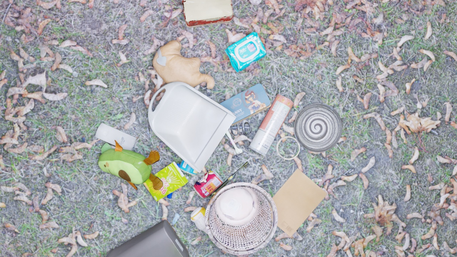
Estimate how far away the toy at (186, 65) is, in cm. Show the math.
Edges: (161, 46), (211, 89)
True size across the view ~ 22.8 cm
Size in pixels = sqrt((211 - 161)**2 + (89 - 46)**2) = 66 px
Focal length ~ 330 px
Distance from the camera = focal length * true size / size in pixels = 330 * 22.8 / 66 = 114.0 cm
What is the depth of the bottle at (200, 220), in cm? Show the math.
Edges: (202, 206), (205, 233)
True size across the view ~ 9.2 cm
Size in pixels = sqrt((205 - 202)**2 + (233 - 206)**2) = 27 px
Distance from the camera = focal length * true size / size in pixels = 330 * 9.2 / 27 = 112.4 cm
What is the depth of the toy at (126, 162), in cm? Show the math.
Edges: (98, 165), (161, 181)
True size across the view ~ 21.9 cm
Size in pixels = sqrt((161 - 98)**2 + (181 - 165)**2) = 65 px
Distance from the camera = focal length * true size / size in pixels = 330 * 21.9 / 65 = 111.2 cm
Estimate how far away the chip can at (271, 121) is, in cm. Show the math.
Edges: (286, 97), (256, 152)
True size across the view ~ 21.9 cm
Size in pixels = sqrt((286 - 256)**2 + (152 - 97)**2) = 63 px
Distance from the camera = focal length * true size / size in pixels = 330 * 21.9 / 63 = 114.7 cm
